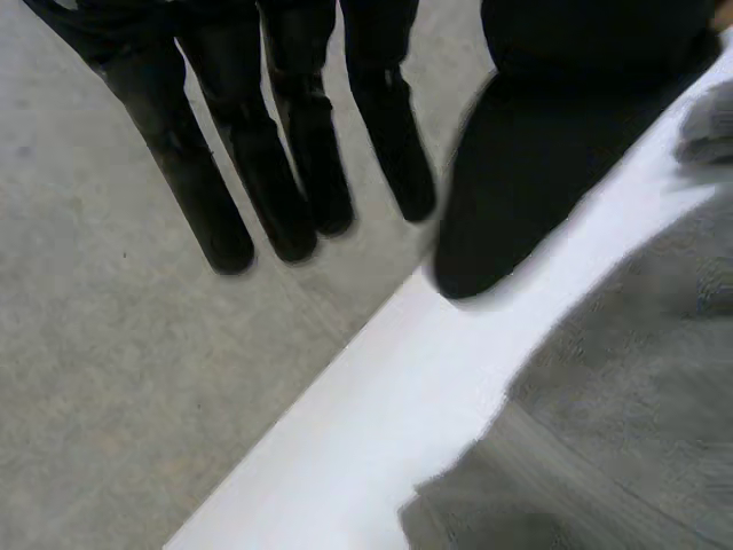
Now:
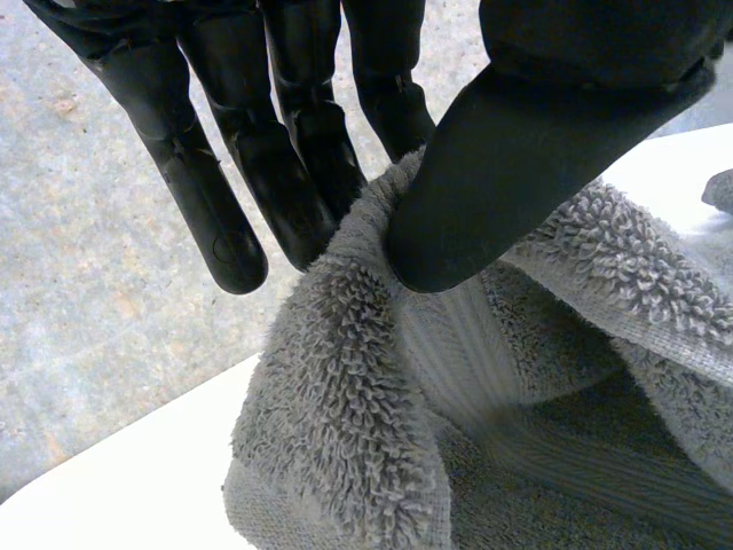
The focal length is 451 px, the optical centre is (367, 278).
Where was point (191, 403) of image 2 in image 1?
[206, 519]
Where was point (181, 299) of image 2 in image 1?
[165, 413]
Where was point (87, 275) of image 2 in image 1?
[60, 422]
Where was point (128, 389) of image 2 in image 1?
[137, 524]
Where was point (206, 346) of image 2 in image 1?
[206, 452]
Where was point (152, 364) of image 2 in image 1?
[155, 490]
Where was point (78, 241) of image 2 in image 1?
[40, 391]
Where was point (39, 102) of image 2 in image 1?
out of view
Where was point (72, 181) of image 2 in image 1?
[17, 332]
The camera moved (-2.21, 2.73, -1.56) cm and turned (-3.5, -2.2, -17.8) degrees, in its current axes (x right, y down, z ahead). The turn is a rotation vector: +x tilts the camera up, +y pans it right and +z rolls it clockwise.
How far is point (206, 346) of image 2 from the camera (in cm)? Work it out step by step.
In image 1: (206, 452)
Lens distortion: small
Corrected for the turn = (206, 452) rotated by (3.5, 2.2, 17.8) degrees = (188, 367)
Parallax in y = 367 - 346 = 21 px
Pixels from centre = 367 - 278 = 89 px
Depth = (focal length · move down - pixels from centre · move ahead) / parallax = (451 · 2.73 - 89 · (-1.56)) / 21 = (1231.23 - (-138.84)) / 21 = 1370.07 / 21 = 65.2 cm
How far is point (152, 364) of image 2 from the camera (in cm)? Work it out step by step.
In image 1: (155, 490)
Lens distortion: small
Corrected for the turn = (155, 490) rotated by (3.5, 2.2, 17.8) degrees = (132, 386)
Parallax in y = 386 - 364 = 22 px
Pixels from centre = 386 - 278 = 108 px
Depth = (focal length · move down - pixels from centre · move ahead) / parallax = (451 · 2.73 - 108 · (-1.56)) / 22 = (1231.23 - (-168.48)) / 22 = 1399.71 / 22 = 63.6 cm
